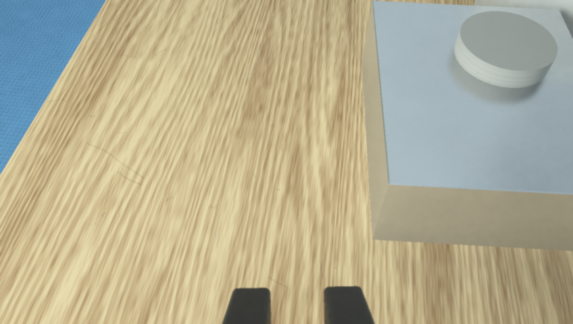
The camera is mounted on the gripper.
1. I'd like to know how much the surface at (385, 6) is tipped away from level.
Approximately 0°.
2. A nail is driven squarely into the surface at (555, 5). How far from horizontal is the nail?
Approximately 1°.
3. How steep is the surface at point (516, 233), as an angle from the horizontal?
Approximately 90°.
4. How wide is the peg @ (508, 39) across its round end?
Approximately 0.051 m.
